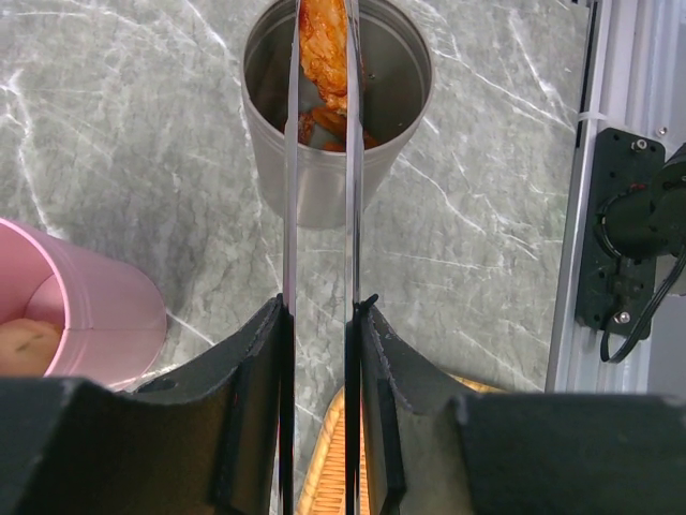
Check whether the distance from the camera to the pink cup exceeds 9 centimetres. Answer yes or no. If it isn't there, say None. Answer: yes
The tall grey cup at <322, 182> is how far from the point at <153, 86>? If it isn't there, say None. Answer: around 22.4 centimetres
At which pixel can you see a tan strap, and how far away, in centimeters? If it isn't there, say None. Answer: None
